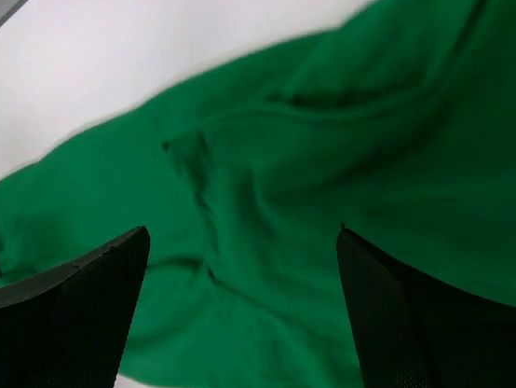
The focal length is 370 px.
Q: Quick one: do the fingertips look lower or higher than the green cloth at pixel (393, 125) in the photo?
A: Lower.
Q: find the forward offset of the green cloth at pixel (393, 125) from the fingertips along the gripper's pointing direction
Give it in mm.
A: About 32 millimetres.
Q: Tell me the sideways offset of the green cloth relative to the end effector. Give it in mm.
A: Right: 60 millimetres.
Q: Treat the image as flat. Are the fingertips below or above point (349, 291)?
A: Above.
